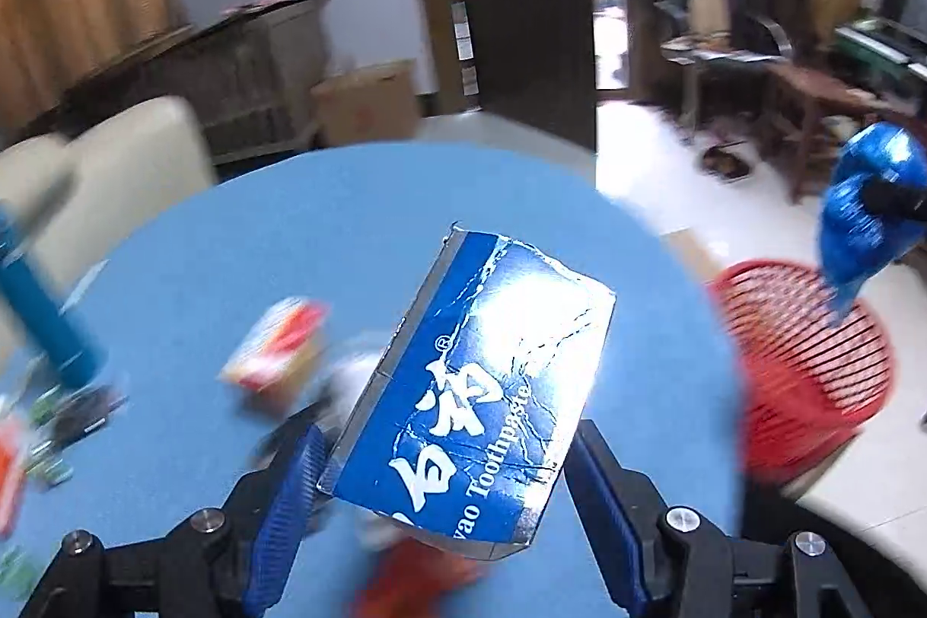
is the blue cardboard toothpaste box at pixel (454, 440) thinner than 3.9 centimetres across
No.
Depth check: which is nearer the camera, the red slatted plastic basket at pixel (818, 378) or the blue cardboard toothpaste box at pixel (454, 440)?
blue cardboard toothpaste box
